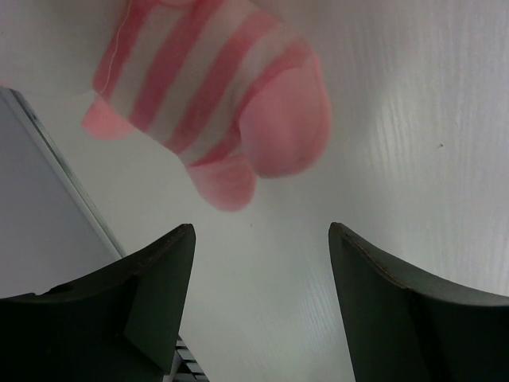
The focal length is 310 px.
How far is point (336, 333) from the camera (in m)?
0.283
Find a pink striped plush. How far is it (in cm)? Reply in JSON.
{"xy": [231, 87], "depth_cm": 11.6}
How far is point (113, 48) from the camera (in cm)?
11.3
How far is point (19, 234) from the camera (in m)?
0.279
